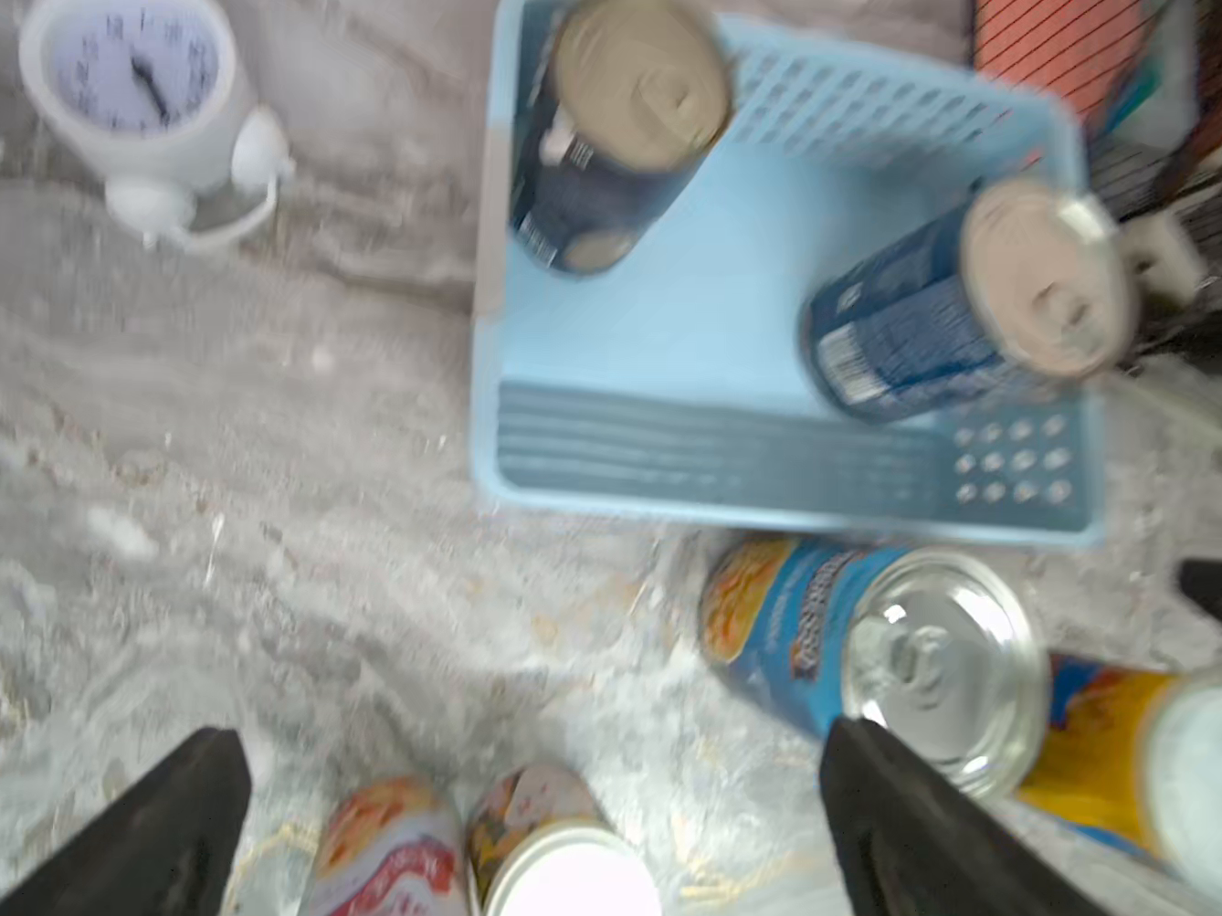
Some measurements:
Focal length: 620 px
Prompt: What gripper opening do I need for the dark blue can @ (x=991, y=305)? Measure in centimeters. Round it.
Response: 7 cm.

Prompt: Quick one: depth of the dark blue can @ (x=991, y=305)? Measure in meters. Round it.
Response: 0.25 m.

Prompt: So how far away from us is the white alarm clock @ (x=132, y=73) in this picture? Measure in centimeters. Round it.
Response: 28 cm.

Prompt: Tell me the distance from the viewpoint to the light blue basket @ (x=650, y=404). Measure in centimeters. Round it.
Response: 33 cm.

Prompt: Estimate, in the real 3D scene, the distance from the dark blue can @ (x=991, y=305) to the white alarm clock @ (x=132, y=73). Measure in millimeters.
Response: 381 mm.

